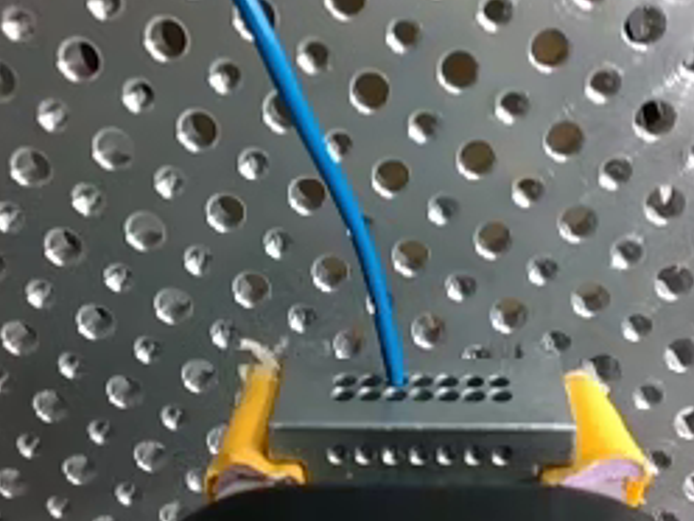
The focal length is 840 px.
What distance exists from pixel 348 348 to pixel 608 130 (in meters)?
0.082

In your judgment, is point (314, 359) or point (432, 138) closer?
point (314, 359)

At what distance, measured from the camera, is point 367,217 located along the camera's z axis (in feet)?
0.648

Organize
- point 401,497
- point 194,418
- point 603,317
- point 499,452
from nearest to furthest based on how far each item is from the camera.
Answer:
point 401,497 → point 499,452 → point 603,317 → point 194,418

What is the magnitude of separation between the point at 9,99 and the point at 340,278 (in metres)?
0.084

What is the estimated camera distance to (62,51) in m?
0.189

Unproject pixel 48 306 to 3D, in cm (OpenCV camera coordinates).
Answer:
(-7.3, 1.1, 21.3)

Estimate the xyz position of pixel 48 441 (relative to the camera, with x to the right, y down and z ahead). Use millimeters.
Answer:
(-78, 48, 229)

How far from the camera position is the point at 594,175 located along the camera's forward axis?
189mm

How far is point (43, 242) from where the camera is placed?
0.675ft

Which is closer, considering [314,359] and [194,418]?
[314,359]

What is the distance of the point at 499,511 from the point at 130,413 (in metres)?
0.151

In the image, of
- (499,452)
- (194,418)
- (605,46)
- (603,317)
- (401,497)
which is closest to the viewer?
(401,497)

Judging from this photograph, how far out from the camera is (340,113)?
0.189m

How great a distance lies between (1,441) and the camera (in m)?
0.230

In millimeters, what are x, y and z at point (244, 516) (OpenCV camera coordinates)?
(-11, 28, 94)

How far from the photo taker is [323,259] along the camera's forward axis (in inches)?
7.98

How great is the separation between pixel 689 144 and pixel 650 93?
0.048 feet

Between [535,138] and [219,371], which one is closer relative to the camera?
[535,138]

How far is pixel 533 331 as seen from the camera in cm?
20.5

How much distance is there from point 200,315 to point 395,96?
0.073m

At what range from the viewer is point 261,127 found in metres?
0.192
